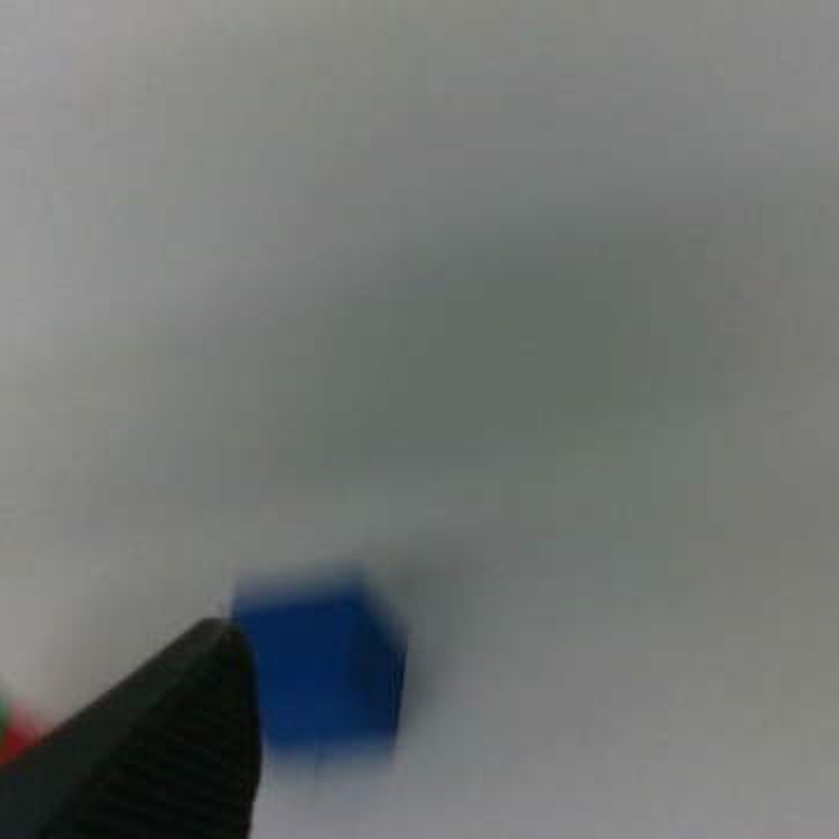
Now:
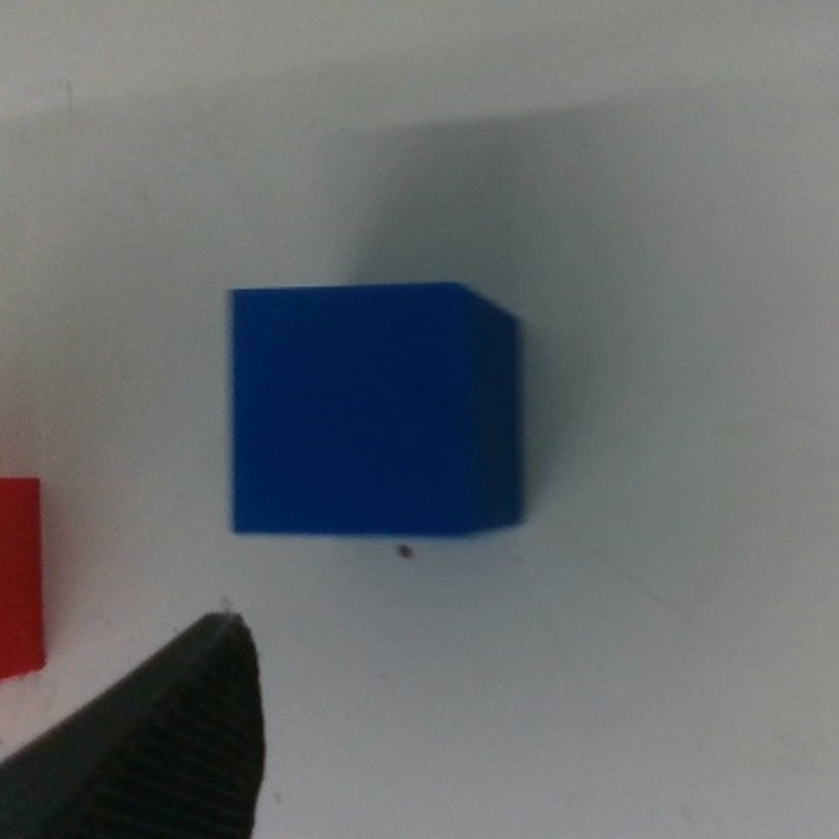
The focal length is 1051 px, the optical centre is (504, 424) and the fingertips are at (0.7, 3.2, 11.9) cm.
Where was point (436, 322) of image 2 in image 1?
[343, 621]
